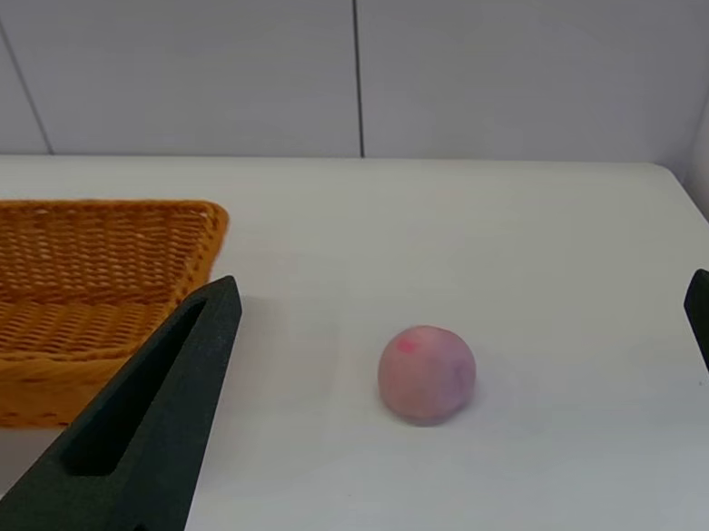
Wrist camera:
### Please check if the small round pale pink peach near (425,374)'s width goes beyond 30 millimeters.
Yes.

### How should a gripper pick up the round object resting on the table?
Close the fingers gently around its middle, using light pressure so it isn't squashed and doesn't roll away.

### Camera distance of the small round pale pink peach near (425,374)? Give it in mm. Roughly is fine.
About 329 millimeters.

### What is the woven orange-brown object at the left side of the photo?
It is a wicker-style basket.

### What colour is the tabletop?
White

